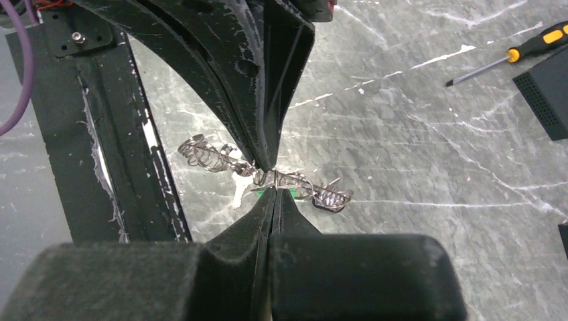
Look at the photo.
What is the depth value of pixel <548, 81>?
36.9 centimetres, roughly.
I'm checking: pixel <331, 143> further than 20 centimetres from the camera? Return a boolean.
True
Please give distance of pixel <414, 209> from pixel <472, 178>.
Around 8.9 centimetres.
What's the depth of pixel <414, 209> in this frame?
Close to 36.0 centimetres.
